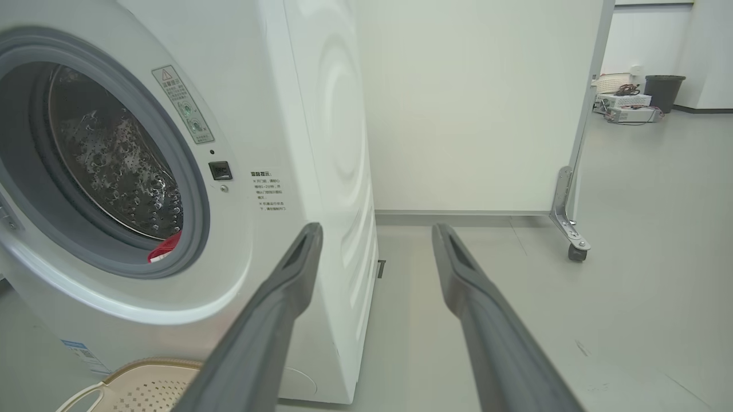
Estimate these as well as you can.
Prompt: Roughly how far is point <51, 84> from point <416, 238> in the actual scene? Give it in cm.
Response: roughly 95.2 centimetres

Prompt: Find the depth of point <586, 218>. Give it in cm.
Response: Close to 104.1 centimetres.

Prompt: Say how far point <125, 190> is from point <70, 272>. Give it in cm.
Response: About 24.7 centimetres.

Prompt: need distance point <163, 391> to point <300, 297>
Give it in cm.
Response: Best guess: 63.5 centimetres.

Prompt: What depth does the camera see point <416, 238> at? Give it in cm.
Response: Around 103.5 centimetres.

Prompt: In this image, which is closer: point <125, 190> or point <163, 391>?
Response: Going with point <163, 391>.

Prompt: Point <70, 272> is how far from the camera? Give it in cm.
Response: It's 46.0 centimetres away.

